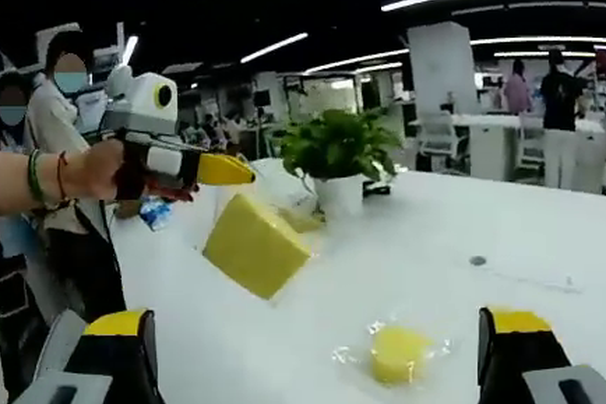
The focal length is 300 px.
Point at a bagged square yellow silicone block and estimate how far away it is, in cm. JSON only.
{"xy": [253, 245], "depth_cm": 25.1}
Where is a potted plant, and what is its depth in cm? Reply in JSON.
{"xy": [334, 147], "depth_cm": 76.7}
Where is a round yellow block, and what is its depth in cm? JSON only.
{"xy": [400, 348], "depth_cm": 33.0}
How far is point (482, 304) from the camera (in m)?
0.419
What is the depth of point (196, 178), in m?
0.247
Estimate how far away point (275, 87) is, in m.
5.809
